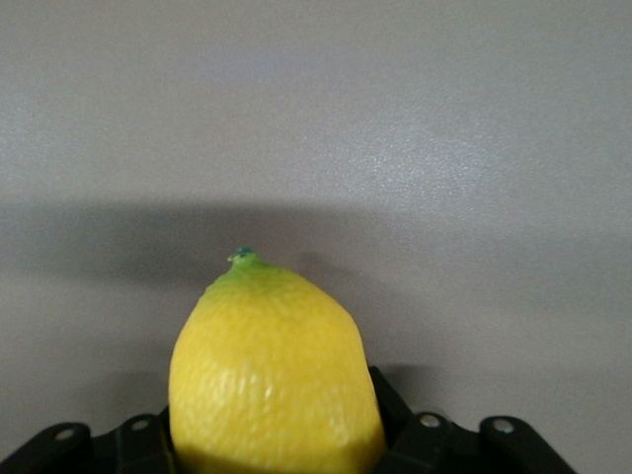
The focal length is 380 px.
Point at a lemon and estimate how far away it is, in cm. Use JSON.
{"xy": [273, 395], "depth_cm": 9.4}
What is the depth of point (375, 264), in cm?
14.7
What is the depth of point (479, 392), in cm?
15.1
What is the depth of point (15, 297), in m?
0.15
